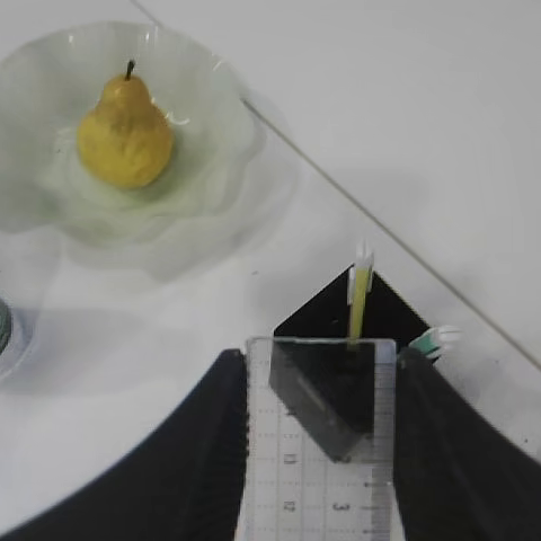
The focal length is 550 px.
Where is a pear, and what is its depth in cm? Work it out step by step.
Pixel: (124, 129)
Edges: (100, 100), (149, 183)
Apparent size = sqrt((149 - 100)^2 + (183 - 100)^2) = 96 px
Real size ≈ 7.2 cm
Distance = focal length * real size / apparent size = 550 * 7.2 / 96 = 41.2 cm
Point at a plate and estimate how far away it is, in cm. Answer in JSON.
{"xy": [27, 192], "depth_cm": 44.1}
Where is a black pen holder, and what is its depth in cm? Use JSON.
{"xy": [322, 315], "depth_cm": 34.4}
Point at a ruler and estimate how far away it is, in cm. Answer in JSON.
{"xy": [318, 462], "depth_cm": 12.2}
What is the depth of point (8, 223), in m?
0.395
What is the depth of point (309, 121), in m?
0.525
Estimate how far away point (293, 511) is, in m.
0.123
